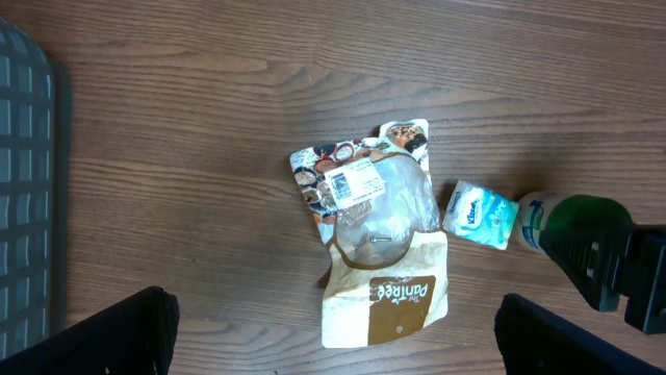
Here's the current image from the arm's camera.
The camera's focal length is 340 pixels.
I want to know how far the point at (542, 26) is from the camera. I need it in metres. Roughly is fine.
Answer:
0.37 m or so.
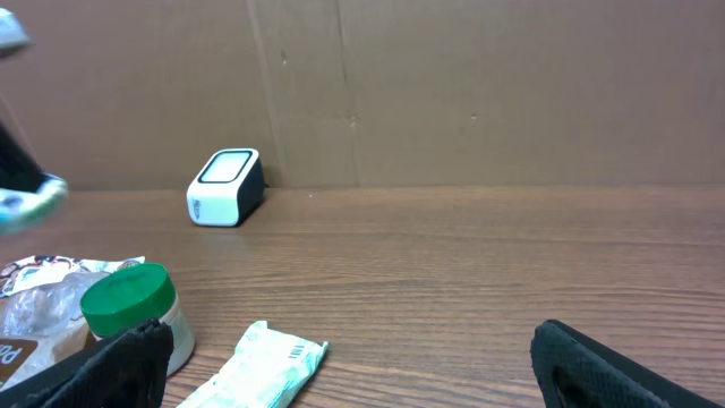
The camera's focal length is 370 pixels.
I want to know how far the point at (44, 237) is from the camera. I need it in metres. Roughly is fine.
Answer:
0.61 m or so.
